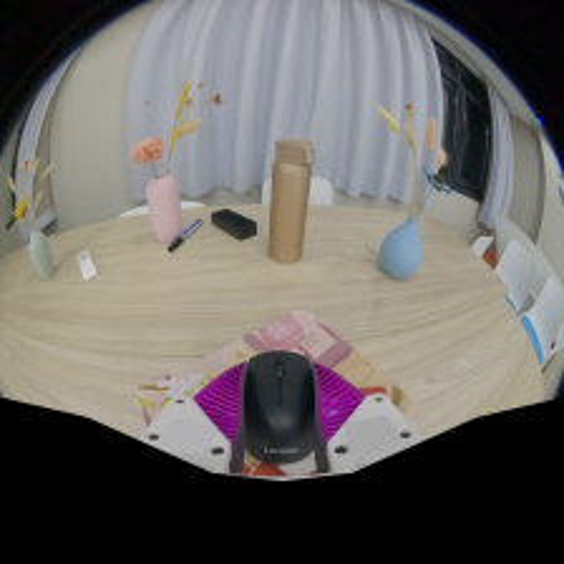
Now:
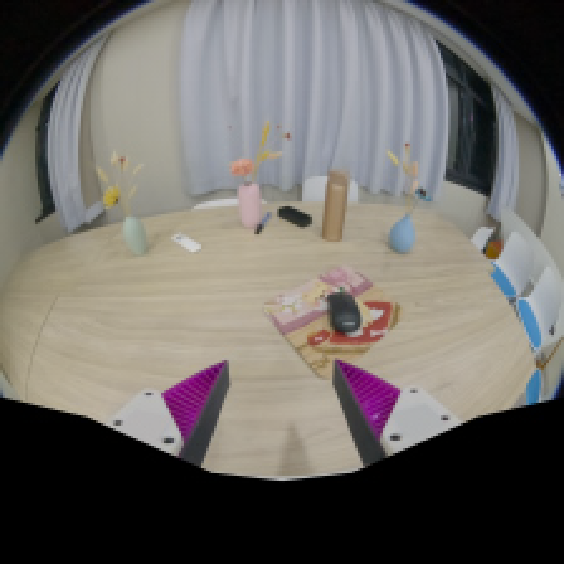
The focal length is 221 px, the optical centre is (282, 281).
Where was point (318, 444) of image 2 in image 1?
out of view
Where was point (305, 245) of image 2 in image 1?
[238, 270]
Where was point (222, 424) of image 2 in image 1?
out of view
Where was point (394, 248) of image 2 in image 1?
[387, 271]
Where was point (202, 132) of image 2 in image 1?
[147, 125]
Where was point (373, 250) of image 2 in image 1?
[354, 277]
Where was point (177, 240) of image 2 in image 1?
[80, 261]
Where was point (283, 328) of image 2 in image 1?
hidden
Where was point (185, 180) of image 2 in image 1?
[128, 183]
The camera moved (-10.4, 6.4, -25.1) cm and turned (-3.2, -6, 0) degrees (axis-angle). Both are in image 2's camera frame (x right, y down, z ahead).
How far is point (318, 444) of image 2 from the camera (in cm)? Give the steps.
Match in image 1: out of view, so can't triangulate
Estimated depth ≈ 25.4 cm
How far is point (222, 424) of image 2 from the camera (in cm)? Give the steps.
Match in image 1: out of view, so can't triangulate
Estimated depth ≈ 27.5 cm
